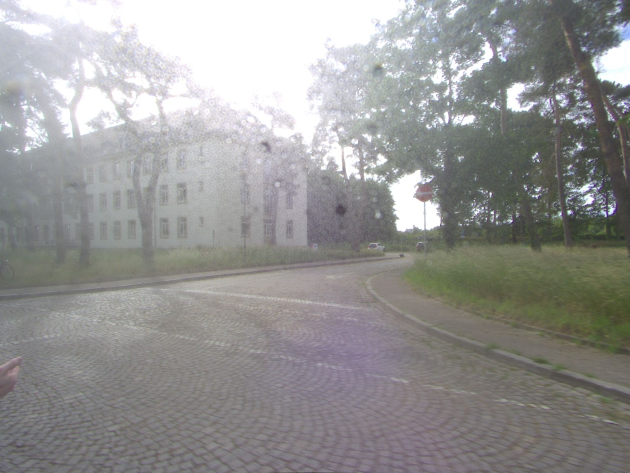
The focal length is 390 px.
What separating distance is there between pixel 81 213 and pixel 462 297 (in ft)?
64.1

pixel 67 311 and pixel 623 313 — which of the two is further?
pixel 67 311

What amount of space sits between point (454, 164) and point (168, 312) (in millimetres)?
13942

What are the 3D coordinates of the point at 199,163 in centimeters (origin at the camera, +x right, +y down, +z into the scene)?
(-1200, -723, 4002)

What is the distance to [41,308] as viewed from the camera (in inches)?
350

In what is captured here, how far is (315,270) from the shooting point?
21.0 metres

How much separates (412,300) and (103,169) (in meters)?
50.4

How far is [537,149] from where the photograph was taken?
17.7 meters

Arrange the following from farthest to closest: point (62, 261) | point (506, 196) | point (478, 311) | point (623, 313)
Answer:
point (62, 261), point (506, 196), point (478, 311), point (623, 313)

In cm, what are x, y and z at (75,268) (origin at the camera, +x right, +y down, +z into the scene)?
(-1190, 153, 1896)

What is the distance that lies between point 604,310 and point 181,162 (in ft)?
138

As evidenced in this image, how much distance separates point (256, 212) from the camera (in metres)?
43.7

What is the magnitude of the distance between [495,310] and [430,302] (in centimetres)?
203

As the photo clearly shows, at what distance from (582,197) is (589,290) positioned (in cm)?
8952

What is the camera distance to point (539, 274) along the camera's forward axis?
7.59 m

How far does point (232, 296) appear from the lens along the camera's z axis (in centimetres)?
1111

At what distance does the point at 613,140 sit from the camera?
13.7 metres

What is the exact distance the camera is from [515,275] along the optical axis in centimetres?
899

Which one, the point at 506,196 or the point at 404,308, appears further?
the point at 506,196

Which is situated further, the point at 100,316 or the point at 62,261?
the point at 62,261

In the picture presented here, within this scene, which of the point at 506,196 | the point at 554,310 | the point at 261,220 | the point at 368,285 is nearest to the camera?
the point at 554,310

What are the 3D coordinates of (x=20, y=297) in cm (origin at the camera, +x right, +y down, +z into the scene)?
(-896, 179, 1159)

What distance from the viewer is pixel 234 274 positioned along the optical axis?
61.5ft
